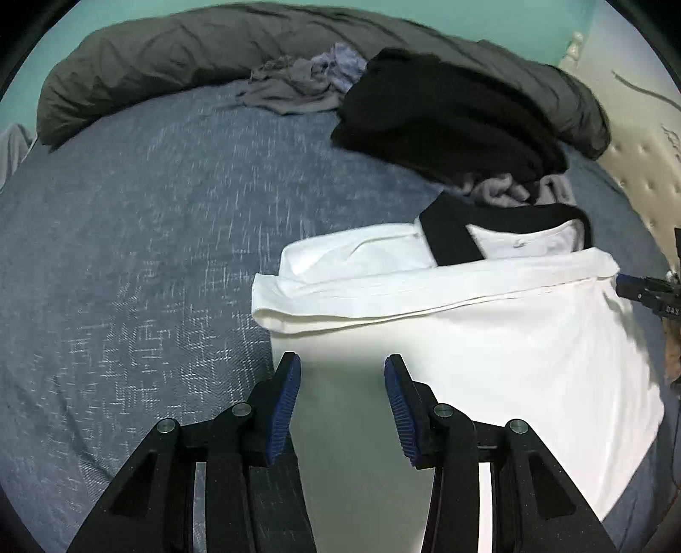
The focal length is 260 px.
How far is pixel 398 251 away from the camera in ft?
0.568

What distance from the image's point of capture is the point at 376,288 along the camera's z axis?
0.142 m

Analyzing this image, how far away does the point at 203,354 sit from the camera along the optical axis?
12.5 cm

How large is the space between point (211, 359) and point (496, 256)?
0.213 meters

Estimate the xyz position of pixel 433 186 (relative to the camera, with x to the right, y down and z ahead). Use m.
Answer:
(0.095, -0.105, 0.242)

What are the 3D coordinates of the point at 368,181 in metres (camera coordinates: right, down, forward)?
(0.025, -0.097, 0.223)

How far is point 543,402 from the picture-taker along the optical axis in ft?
0.414

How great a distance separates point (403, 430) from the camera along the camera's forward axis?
0.082m

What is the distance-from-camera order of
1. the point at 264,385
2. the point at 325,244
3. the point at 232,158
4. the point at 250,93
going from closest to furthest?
the point at 264,385
the point at 325,244
the point at 232,158
the point at 250,93

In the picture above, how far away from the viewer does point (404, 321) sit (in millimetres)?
144

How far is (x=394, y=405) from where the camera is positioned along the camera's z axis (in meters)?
0.100

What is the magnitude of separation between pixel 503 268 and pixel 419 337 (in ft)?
0.250

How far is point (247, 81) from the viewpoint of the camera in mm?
333

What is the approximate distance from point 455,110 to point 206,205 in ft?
0.777

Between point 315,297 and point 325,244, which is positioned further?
point 325,244

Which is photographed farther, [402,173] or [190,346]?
[402,173]

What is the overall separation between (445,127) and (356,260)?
0.161 m

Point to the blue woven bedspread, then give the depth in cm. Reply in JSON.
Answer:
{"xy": [149, 255], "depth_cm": 15.1}
